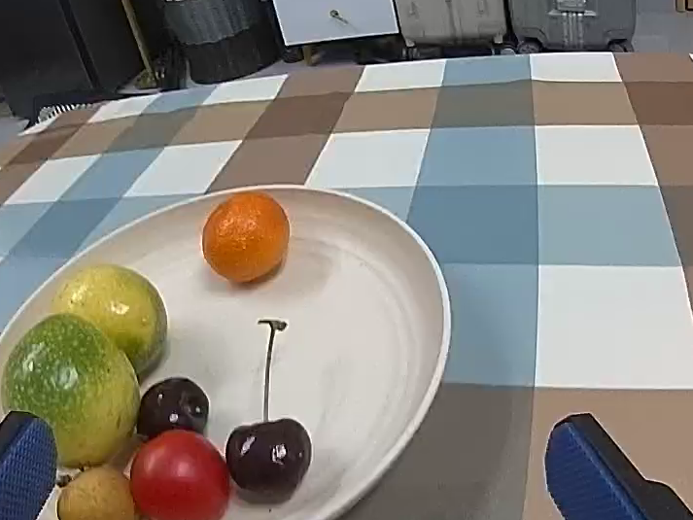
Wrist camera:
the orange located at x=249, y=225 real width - 0.04m
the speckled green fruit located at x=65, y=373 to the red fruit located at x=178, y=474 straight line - 0.05m
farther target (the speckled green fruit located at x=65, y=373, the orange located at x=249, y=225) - The orange
